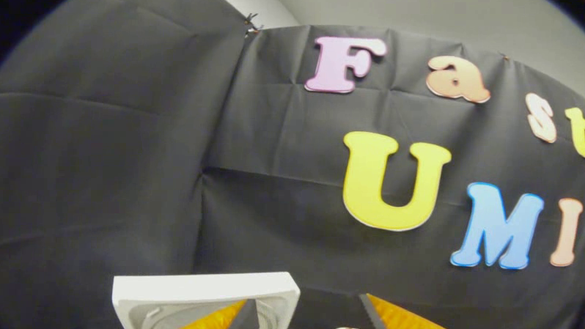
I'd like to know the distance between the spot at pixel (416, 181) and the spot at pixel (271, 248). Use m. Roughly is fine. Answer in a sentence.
In the real scene, the spot at pixel (416, 181) and the spot at pixel (271, 248) are separated by 0.56 metres, point to point.

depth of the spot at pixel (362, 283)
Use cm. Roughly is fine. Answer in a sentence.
The spot at pixel (362, 283) appears at a camera distance of 65 centimetres.

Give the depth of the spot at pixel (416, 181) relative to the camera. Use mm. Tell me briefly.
The depth of the spot at pixel (416, 181) is 679 millimetres.

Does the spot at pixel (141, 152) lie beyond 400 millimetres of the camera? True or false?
True.

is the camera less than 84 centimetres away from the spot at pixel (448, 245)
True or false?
True.

